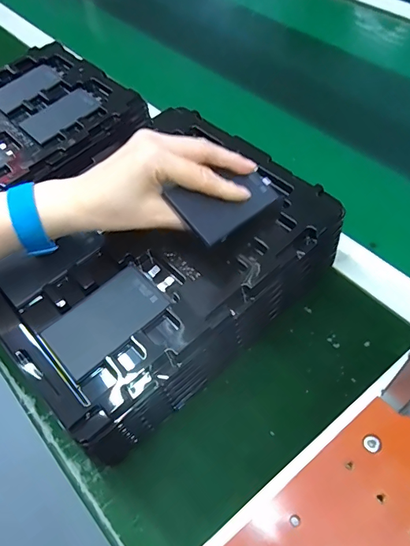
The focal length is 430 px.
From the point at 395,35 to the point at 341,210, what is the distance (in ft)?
3.16

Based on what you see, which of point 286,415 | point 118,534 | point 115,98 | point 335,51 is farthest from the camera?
point 335,51

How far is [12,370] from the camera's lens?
1.289ft

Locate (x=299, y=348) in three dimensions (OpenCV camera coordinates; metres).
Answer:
(0.085, 0.068, 0.388)

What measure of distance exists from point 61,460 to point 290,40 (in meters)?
0.86

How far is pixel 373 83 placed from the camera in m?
0.86

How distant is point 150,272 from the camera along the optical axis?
357 millimetres

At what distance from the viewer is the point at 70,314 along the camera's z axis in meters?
0.33

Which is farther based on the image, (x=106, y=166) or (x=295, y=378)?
(x=295, y=378)

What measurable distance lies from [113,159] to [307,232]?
164 millimetres

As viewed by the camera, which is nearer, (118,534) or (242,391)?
(118,534)

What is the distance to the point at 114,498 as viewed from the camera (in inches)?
13.02

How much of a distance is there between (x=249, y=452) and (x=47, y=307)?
197 mm

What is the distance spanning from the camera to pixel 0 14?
32.95 inches

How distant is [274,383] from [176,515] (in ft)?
0.42

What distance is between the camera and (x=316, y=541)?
21.1cm

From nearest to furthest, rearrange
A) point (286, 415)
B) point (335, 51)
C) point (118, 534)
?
point (118, 534) → point (286, 415) → point (335, 51)

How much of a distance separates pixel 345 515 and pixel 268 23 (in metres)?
0.91

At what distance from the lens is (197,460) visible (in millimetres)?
339

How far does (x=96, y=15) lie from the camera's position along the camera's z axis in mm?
1124

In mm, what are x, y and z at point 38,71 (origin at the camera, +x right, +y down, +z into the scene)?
(-218, -263, 566)

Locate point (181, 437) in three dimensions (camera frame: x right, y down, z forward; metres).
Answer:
(-0.019, 0.133, 0.348)
